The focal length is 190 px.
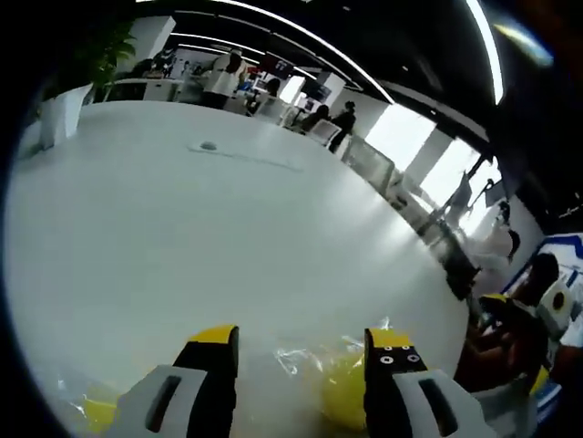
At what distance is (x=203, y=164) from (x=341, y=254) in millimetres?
275

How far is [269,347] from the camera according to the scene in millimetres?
138

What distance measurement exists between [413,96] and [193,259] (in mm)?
5004

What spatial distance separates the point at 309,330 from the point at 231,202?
19.1 cm

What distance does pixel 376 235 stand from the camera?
1.358ft

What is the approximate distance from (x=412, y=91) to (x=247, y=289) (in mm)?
4969

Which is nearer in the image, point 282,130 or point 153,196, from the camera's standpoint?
point 153,196

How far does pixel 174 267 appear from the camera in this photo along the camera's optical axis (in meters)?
0.14

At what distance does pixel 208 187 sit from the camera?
0.25 metres

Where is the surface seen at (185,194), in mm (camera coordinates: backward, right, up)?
(-215, -152, 57)

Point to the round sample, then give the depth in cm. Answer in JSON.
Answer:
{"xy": [344, 394], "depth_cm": 12.7}

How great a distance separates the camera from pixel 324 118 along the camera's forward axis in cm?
262.3

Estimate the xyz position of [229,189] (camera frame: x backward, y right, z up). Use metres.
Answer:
(-0.271, -0.109, 0.074)

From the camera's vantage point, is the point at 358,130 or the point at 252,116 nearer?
the point at 252,116

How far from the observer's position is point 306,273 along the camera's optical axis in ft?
0.73

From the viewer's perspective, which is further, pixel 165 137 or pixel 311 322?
pixel 165 137

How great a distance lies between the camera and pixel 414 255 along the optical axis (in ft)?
1.50

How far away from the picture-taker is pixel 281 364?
0.430 ft
